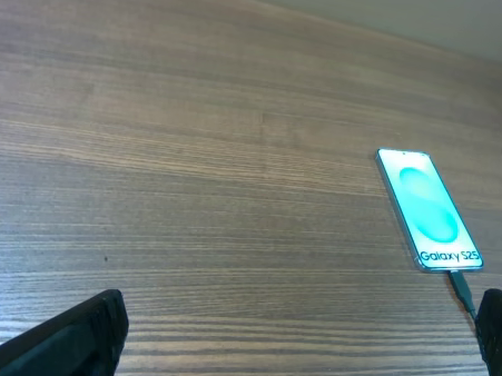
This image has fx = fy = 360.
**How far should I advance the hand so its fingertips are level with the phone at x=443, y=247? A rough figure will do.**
Around 0.20 m to go.

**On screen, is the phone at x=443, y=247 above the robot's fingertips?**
Yes.

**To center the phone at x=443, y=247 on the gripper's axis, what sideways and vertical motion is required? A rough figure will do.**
The gripper should go 0.13 m to the right and 0.13 m down.

